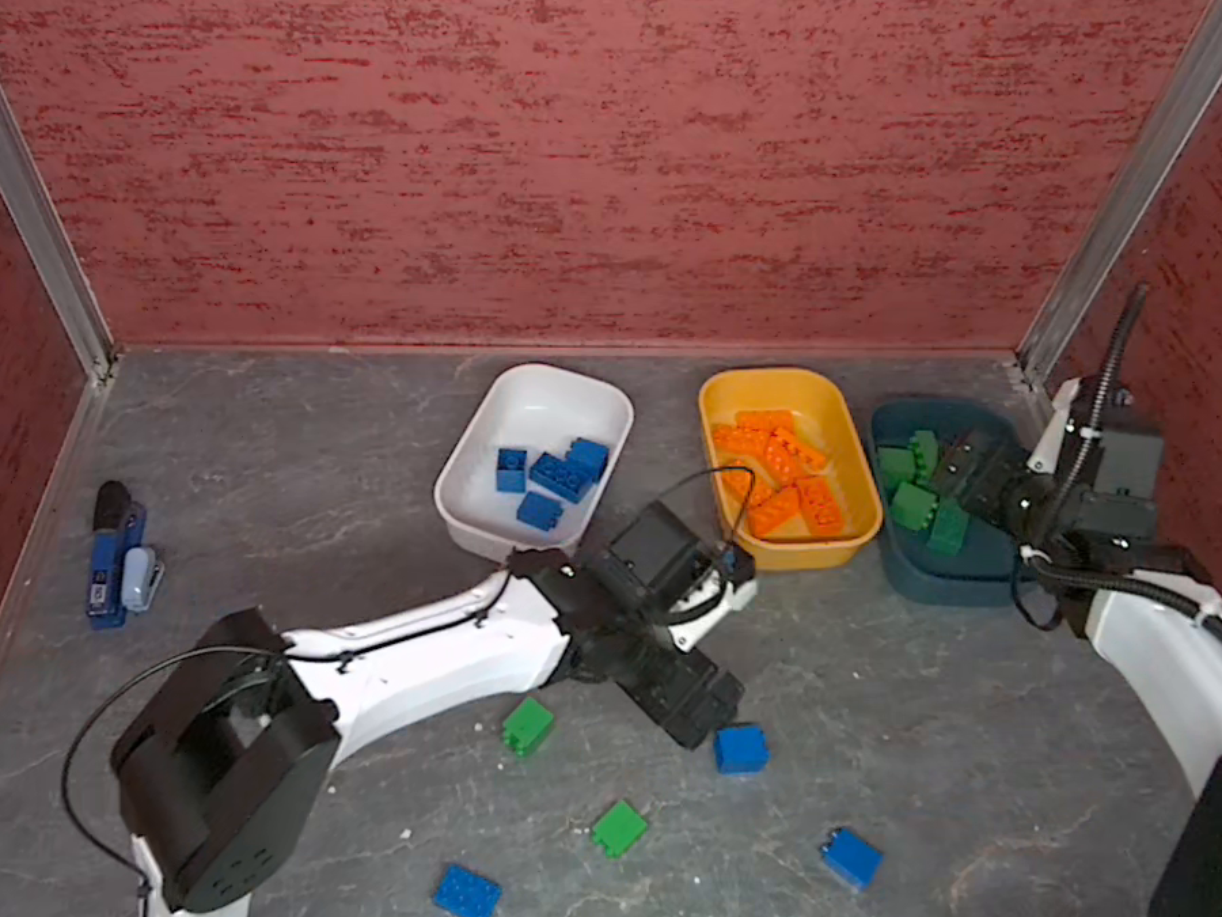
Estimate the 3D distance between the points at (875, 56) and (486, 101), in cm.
38.5
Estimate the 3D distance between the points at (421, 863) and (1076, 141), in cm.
98.1
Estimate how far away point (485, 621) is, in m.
0.581
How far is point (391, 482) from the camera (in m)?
1.112
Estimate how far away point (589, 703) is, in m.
0.944
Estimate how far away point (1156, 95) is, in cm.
101.0
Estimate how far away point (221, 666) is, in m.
0.491
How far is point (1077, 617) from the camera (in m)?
0.642
